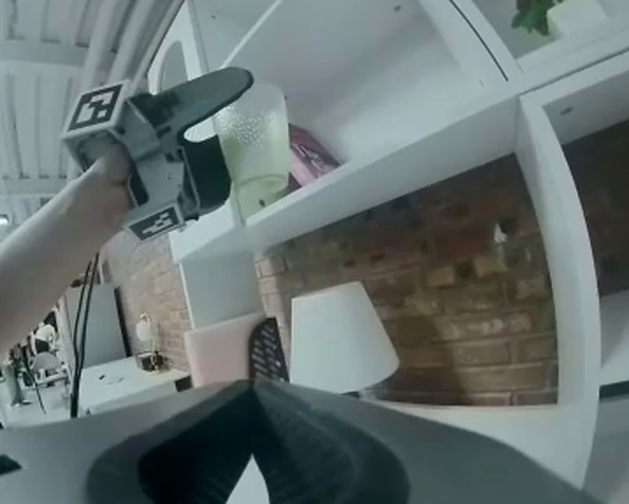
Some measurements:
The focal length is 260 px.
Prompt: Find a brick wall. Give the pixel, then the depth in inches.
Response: (464, 281), 20.4 inches

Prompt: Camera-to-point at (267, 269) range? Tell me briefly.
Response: 33.6 inches from the camera.

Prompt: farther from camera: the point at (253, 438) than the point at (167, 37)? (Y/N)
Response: N.

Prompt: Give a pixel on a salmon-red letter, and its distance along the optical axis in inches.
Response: I'd need a view that shows the salmon-red letter, and this one doesn't.

